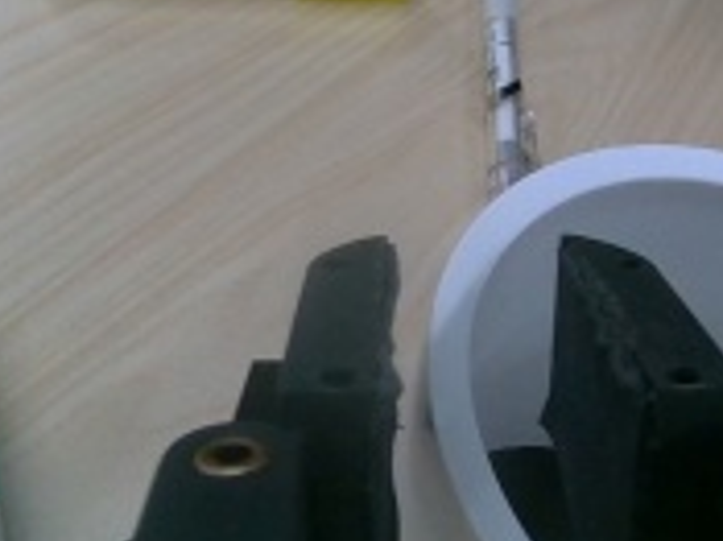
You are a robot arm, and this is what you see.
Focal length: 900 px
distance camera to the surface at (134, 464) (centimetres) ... 19
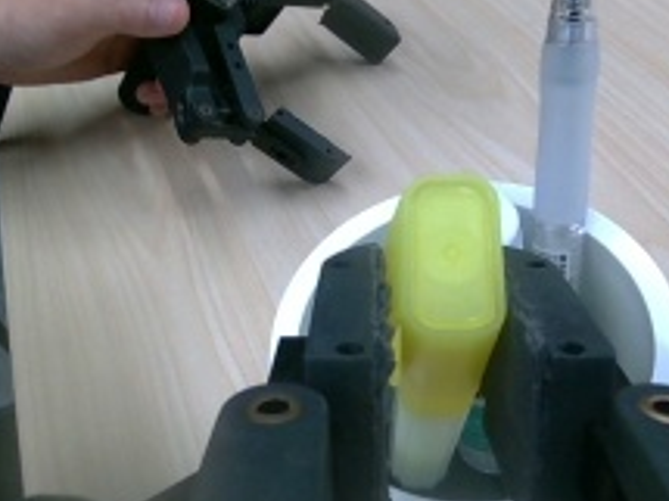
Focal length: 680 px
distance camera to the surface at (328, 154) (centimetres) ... 30
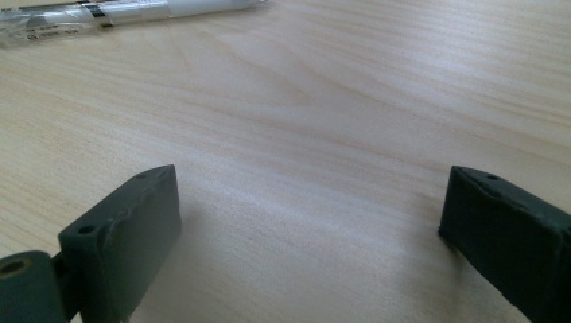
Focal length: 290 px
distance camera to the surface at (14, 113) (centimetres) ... 12
